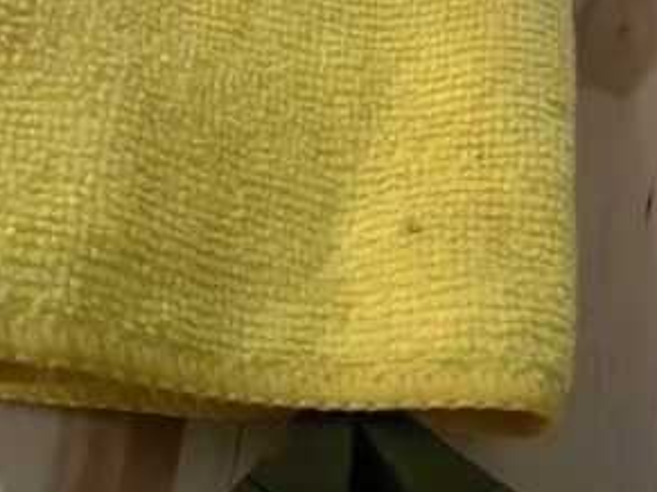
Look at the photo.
Say the depth of pixel (44,364).

around 0.084 meters

Quick one: depth of pixel (574,396)?

around 0.112 meters

Tell me the distance between the camera and pixel (251,154).

around 0.101 meters

How far does pixel (407,378) lie from the point of view of this shot?

around 0.093 meters

How far is pixel (165,267) away from pixel (28,41)?

around 0.034 meters

What's the camera depth reading for pixel (165,267)?

around 0.092 meters

